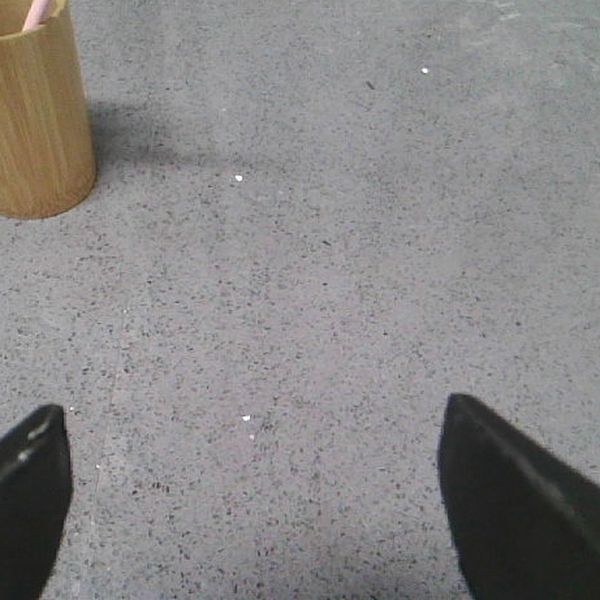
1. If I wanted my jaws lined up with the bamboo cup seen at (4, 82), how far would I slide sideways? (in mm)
Probably 131mm left.
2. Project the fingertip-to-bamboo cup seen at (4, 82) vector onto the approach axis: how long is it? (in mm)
Approx. 241mm.
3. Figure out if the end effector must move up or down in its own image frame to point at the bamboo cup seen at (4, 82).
Camera frame says up.
